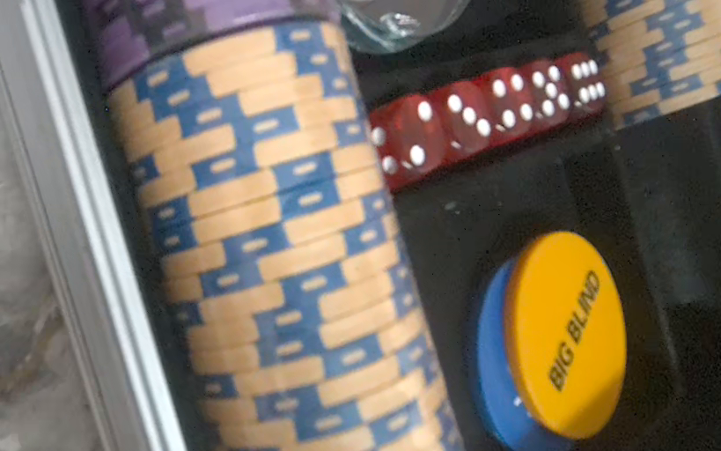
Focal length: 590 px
### Tell me the distance from the camera to the point at x=404, y=275.
0.09 m

### Compute the depth of the point at x=205, y=382 in camera coordinates.
0.08 m

### What depth does the camera see the point at x=277, y=267 at?
0.08 m

### Range to the point at x=568, y=276?
0.17 m

### What distance separates the point at x=599, y=263 from the camera?
0.18 m

### Compute the depth of the point at x=467, y=81 in camera coordinates.
0.14 m

